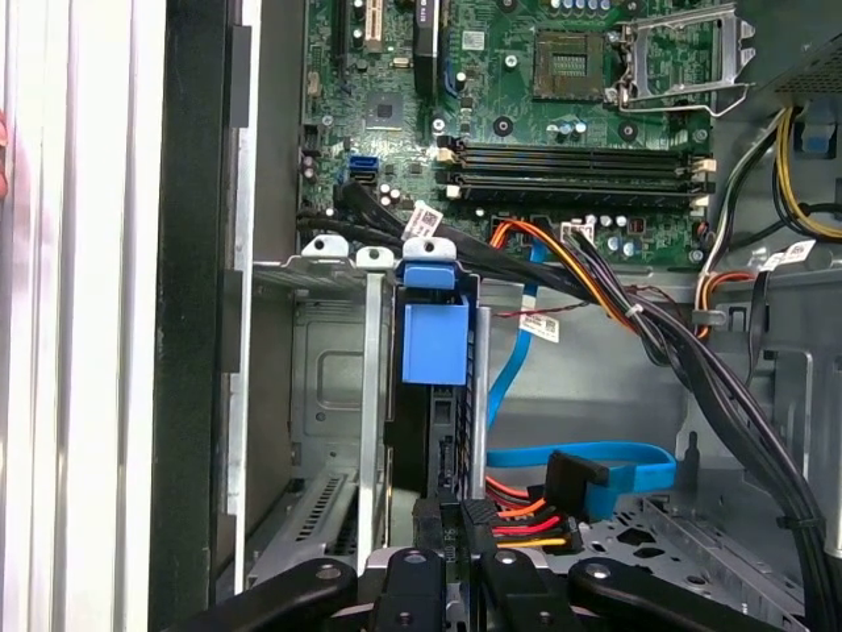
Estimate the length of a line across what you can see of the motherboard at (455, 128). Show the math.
Actual size ≈ 24.1 cm
Opposite edges: (304, 125), (709, 135)
Apparent size = √((709 - 304)² + (135 - 125)²) = 405 px
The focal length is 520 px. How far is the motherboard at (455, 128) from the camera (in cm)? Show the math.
Distance from the camera = focal length · actual size / apparent size = 520 · 24.1 / 405 = 30.9 cm
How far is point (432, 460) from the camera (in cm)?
17.7
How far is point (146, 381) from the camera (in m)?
0.335
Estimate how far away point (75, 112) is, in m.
0.335
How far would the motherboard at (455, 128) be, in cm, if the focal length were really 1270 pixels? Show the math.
Distance from the camera = focal length · actual size / apparent size = 1270 · 24.1 / 405 = 75.6 cm
